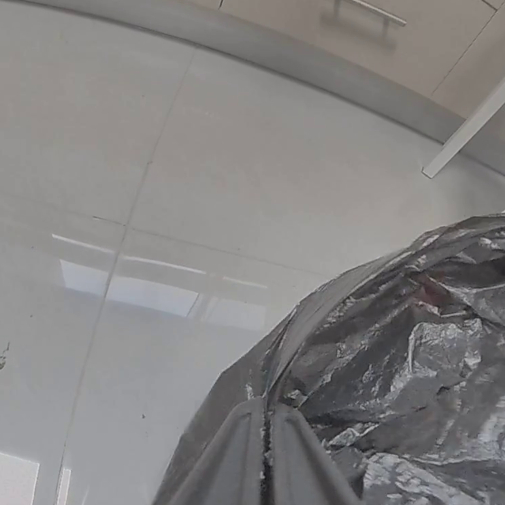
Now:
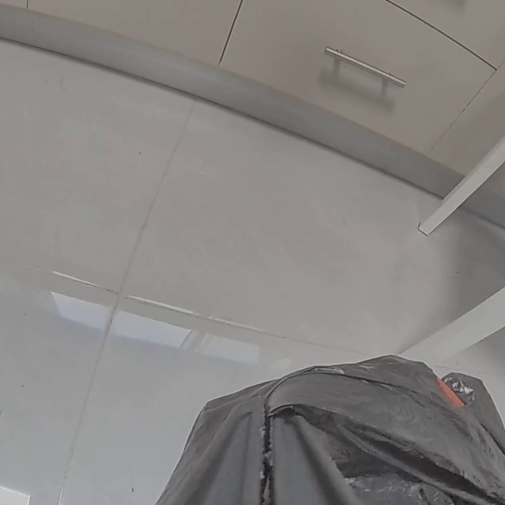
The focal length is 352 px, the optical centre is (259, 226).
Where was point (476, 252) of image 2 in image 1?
[480, 197]
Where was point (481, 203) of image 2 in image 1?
[485, 150]
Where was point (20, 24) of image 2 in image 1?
out of view
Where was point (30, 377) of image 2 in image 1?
[38, 309]
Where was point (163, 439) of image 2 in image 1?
[174, 367]
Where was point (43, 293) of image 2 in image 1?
[50, 229]
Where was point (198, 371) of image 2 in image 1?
[207, 301]
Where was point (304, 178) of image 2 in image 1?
[307, 121]
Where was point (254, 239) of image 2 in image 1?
[260, 176]
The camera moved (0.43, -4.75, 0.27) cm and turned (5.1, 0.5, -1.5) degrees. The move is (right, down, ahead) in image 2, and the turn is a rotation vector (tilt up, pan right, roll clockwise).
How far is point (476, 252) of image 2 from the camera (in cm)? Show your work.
In image 1: (480, 197)
Lens distortion: too large to triangulate
Depth ≈ 74.9 cm
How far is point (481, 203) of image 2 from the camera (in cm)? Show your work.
In image 1: (485, 150)
Lens distortion: too large to triangulate
Depth ≈ 82.0 cm
